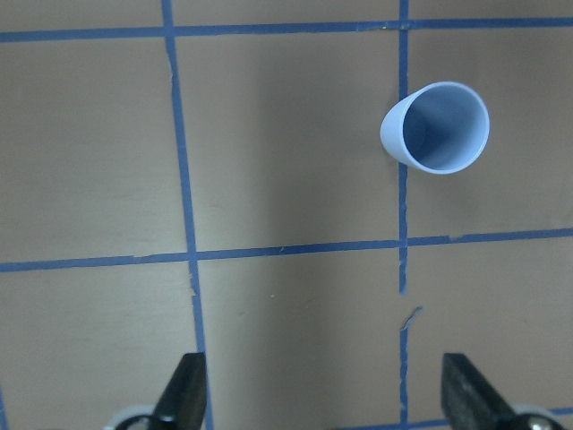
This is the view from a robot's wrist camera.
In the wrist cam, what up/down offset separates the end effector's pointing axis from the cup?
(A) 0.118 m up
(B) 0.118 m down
(A) 0.118 m up
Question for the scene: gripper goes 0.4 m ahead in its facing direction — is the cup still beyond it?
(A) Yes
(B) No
(B) No
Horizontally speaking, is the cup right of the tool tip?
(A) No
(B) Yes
(B) Yes
